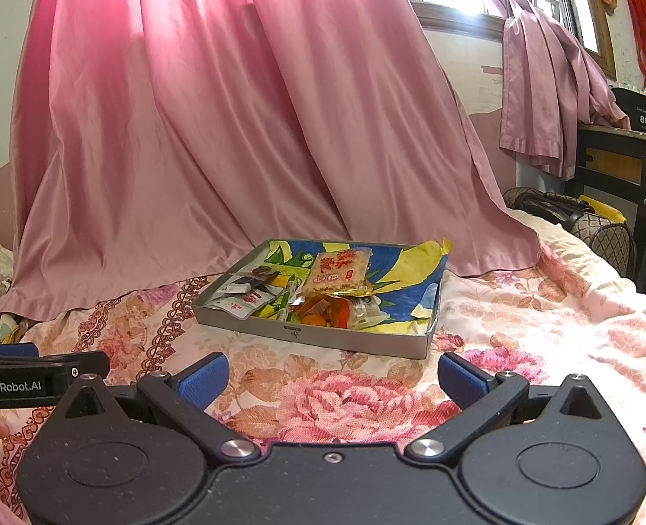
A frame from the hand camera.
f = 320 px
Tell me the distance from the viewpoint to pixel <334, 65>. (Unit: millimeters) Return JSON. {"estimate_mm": 551}
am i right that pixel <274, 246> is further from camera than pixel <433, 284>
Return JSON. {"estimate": true}
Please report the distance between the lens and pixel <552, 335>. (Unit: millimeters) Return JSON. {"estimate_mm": 344}
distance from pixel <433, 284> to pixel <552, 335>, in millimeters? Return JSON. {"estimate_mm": 191}
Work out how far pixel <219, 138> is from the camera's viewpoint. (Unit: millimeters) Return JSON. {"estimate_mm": 618}
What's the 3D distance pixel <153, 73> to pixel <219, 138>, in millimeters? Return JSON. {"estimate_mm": 210}
